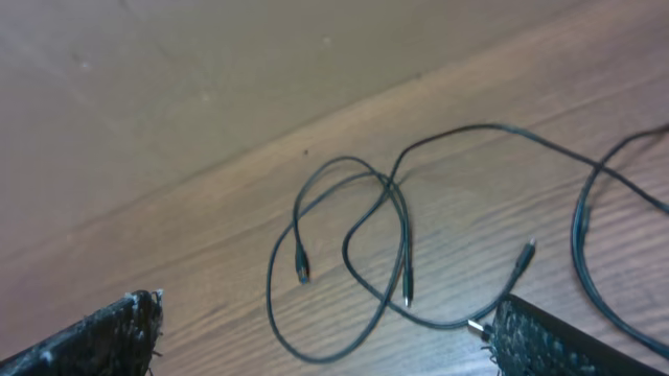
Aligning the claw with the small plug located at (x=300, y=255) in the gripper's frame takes 4 centimetres left and 16 centimetres down.
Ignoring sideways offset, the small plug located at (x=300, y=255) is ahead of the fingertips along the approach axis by 25 centimetres.
